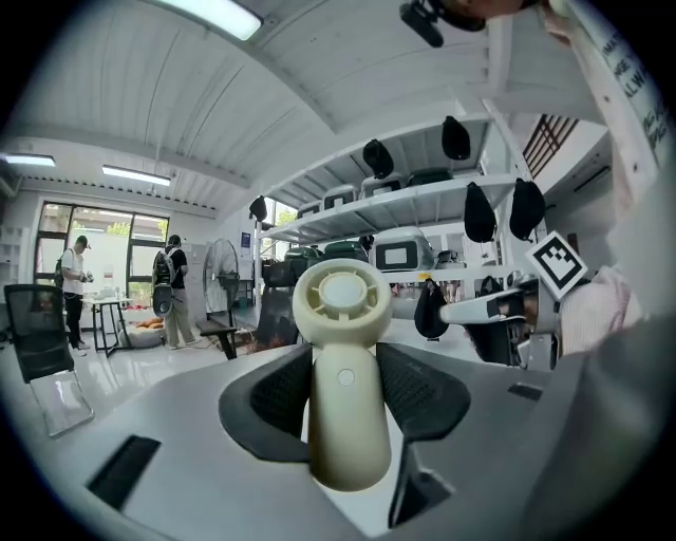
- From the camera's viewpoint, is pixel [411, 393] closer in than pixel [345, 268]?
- yep
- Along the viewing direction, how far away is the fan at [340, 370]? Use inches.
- Close to 3.0in.
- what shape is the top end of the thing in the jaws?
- It's round, with a ring of spokes around a central disc.
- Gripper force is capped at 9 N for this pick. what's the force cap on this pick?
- The gripper force is capped at 9 N.
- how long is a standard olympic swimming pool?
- 50 metres
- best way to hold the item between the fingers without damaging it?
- Grip it by the narrower body with light, even pressure and keep the fingers off the spoked head.
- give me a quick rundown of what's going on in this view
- A gripper's dark fingers are around a cream object with a spoked head, seen up close. Behind it is a bright workshop with white shelves holding cases and hanging dark bags. Two people stand near the windows on the left, and a black-and-white marker tag is on the right.
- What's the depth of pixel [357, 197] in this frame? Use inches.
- Looks like 40.5in.
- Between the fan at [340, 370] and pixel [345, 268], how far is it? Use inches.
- approx 2.5in
